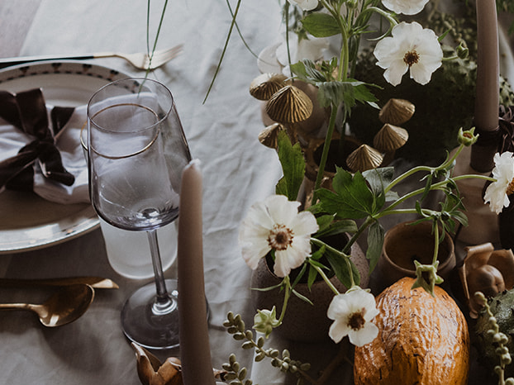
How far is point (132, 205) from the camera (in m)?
0.739
